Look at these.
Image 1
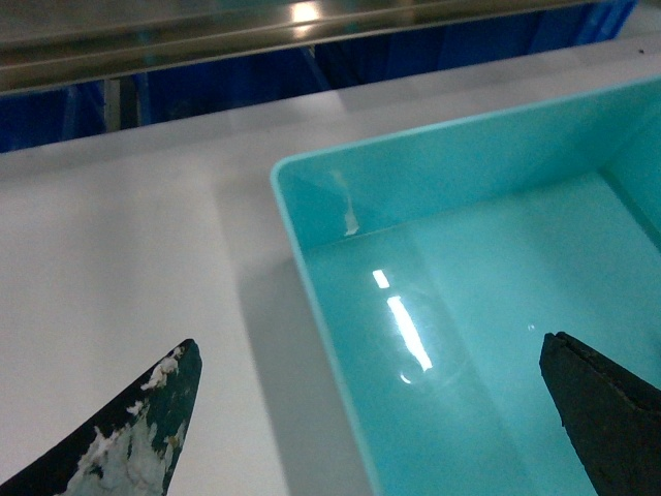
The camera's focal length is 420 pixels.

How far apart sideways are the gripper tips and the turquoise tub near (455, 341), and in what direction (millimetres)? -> right 76
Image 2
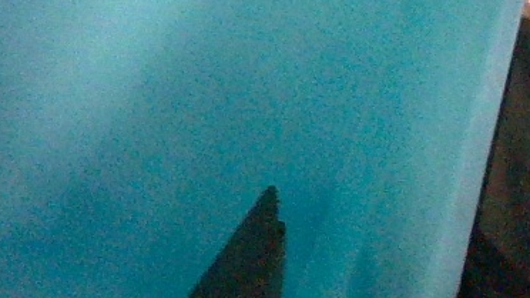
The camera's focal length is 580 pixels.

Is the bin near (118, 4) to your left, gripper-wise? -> Yes.
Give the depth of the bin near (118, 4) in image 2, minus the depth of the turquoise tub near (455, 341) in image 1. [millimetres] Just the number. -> -112
